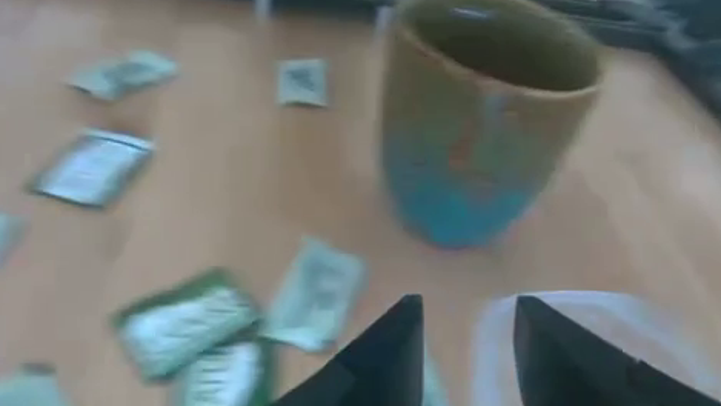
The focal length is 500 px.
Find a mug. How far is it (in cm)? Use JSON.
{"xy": [494, 63], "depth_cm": 26.2}
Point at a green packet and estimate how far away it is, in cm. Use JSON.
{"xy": [186, 319], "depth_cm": 21.8}
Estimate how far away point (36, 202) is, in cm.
24.4
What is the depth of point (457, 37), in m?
0.254
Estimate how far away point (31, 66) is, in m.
0.314
